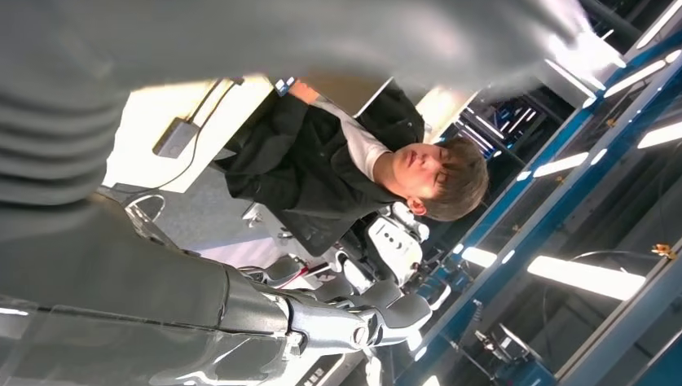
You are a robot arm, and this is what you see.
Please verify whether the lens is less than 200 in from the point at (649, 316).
Yes.
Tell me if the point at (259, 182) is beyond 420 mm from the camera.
Yes.
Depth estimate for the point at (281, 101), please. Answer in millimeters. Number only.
883
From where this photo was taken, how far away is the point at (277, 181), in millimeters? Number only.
962
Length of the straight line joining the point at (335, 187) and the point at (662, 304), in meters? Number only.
2.288
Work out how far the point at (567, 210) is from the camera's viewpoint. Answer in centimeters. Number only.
418.7
